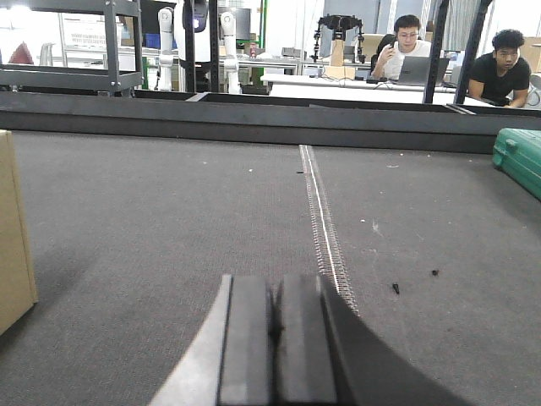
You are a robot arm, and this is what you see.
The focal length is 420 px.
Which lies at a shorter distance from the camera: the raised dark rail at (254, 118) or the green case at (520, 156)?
the green case

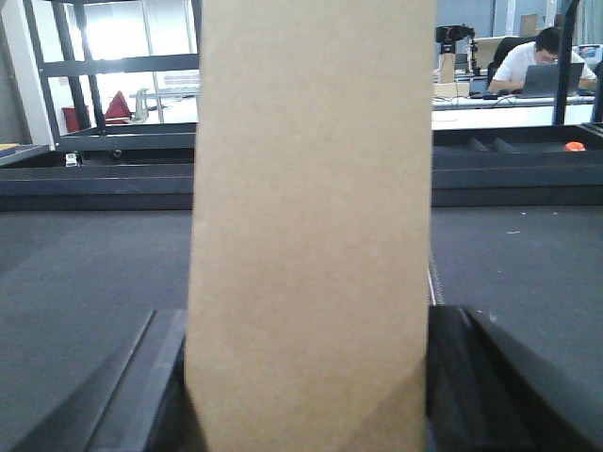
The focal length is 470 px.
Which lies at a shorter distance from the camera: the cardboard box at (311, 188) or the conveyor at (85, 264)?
the cardboard box

